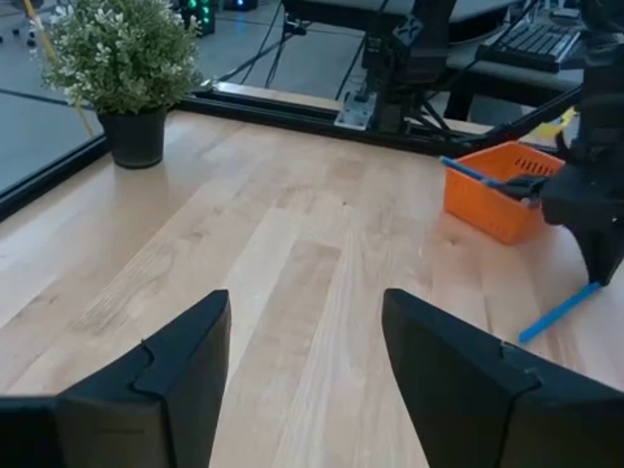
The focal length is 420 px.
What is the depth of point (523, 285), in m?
0.408
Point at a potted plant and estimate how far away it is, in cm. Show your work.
Position in the image: (122, 69)
Opposite edges: (50, 84), (196, 84)
Span in the image = 196 - 50 = 146 px
True span ≈ 15.6 cm
Depth = focal length · true span / span in the image = 420 · 15.6 / 146 = 44.9 cm
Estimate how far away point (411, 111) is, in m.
0.650
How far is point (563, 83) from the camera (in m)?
0.777
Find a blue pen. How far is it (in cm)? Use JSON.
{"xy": [545, 323], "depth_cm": 36.5}
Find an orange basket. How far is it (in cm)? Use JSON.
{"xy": [493, 212], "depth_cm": 45.8}
